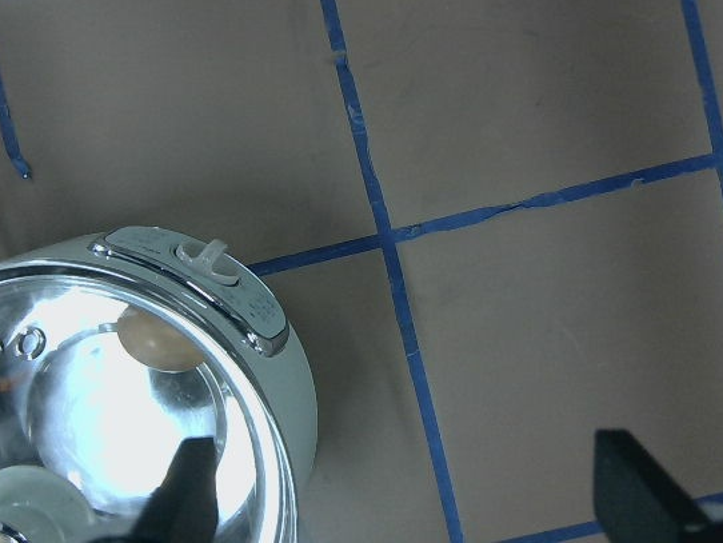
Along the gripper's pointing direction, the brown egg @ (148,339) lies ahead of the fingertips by 20.5 cm.
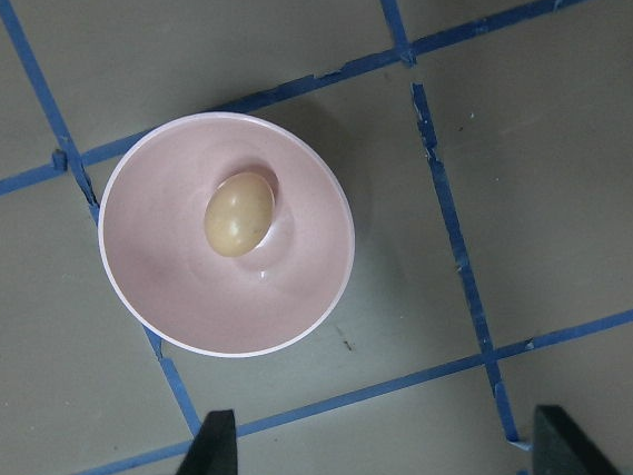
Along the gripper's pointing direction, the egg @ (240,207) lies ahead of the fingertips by 17.3 cm.
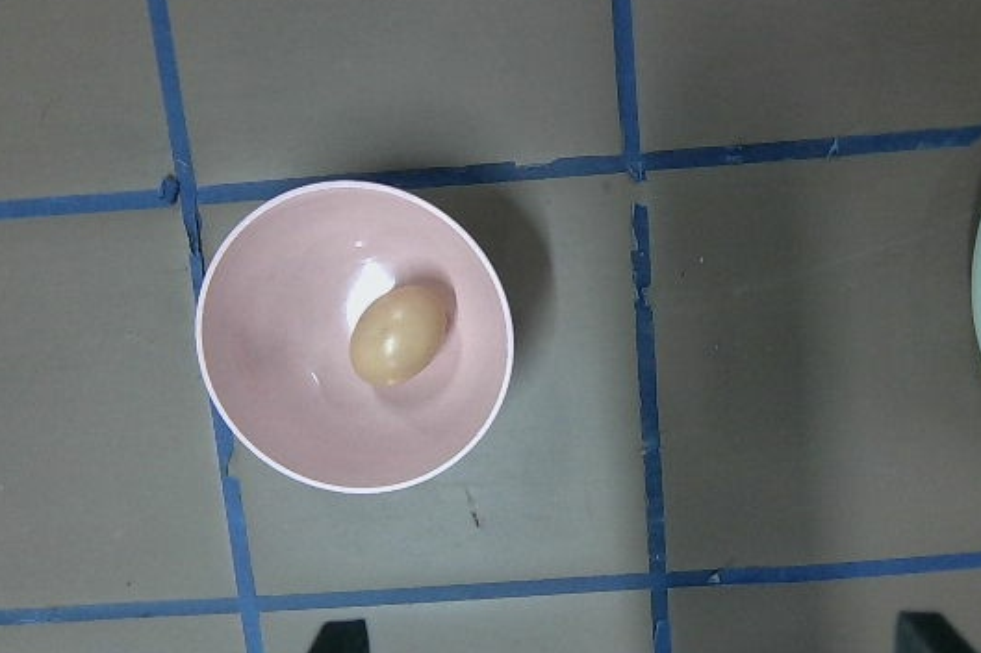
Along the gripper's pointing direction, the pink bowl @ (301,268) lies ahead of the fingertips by 28.9 cm.
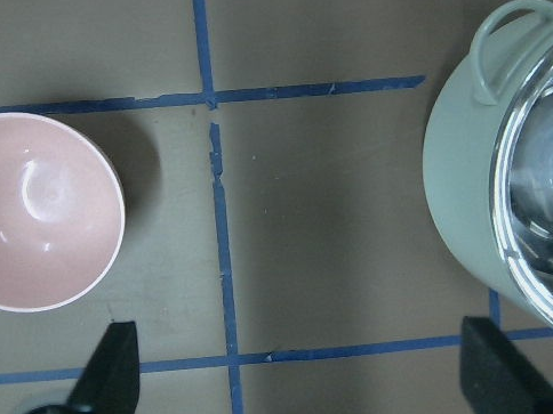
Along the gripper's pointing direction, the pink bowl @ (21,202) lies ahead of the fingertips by 28.4 cm.
